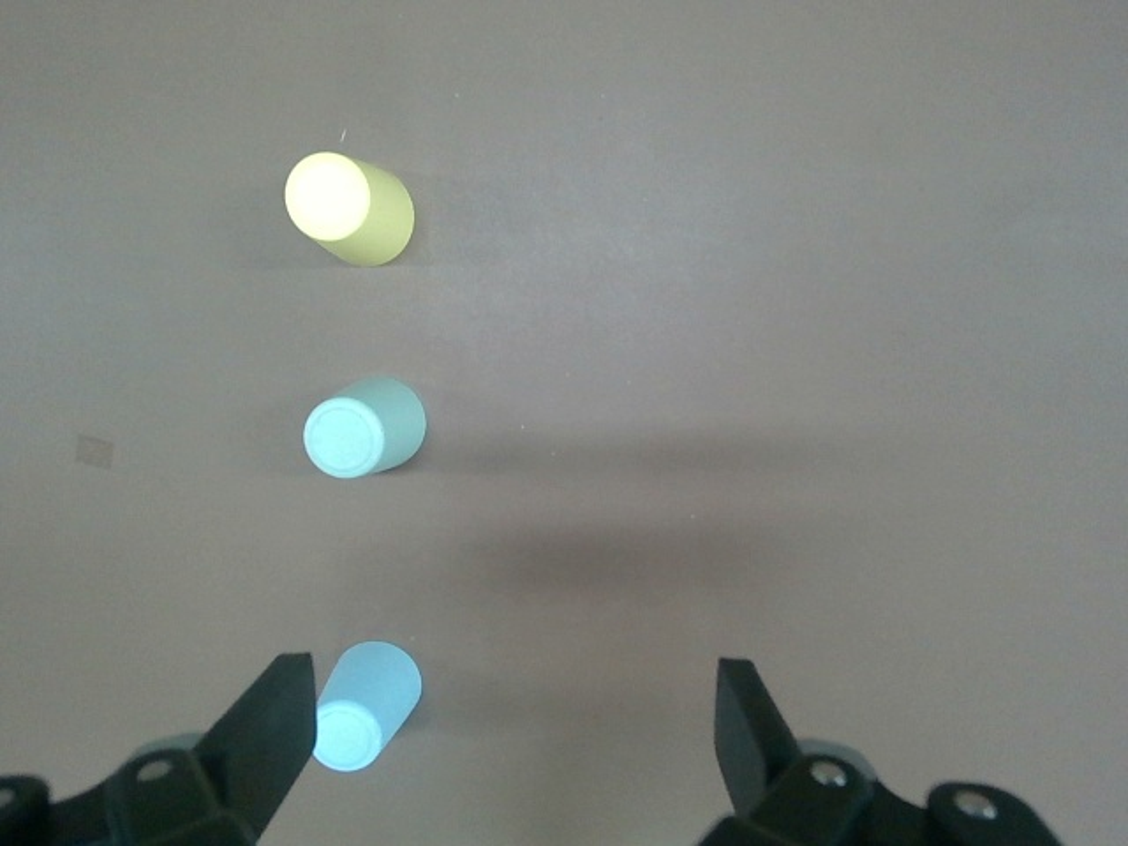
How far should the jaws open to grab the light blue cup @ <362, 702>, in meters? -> 0.065 meters
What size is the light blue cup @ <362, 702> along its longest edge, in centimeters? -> 10.5 centimeters
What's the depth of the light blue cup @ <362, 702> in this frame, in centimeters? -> 49.7 centimeters
